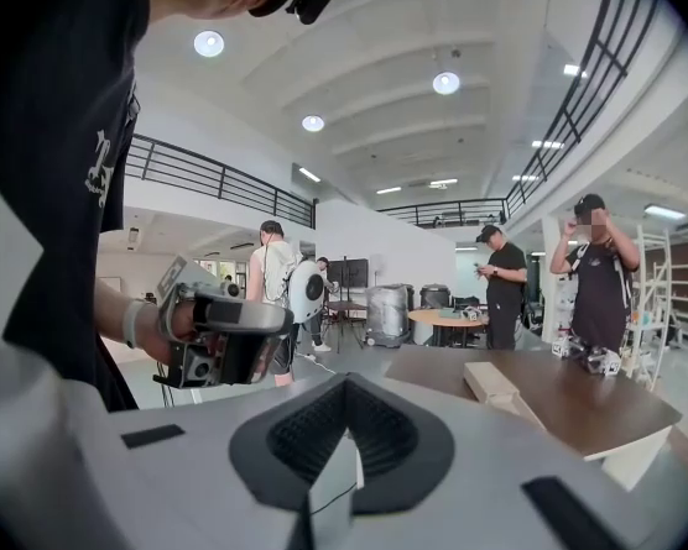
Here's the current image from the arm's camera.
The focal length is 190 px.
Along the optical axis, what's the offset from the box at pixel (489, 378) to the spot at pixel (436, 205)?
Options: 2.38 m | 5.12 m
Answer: 5.12 m
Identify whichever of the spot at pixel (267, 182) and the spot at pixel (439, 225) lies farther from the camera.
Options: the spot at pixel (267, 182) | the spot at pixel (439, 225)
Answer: the spot at pixel (439, 225)
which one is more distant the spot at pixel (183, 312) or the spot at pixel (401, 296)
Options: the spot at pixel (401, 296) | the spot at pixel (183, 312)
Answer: the spot at pixel (401, 296)
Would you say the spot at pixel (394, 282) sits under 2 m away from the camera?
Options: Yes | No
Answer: No
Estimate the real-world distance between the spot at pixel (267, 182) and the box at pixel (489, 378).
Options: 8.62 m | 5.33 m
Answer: 5.33 m
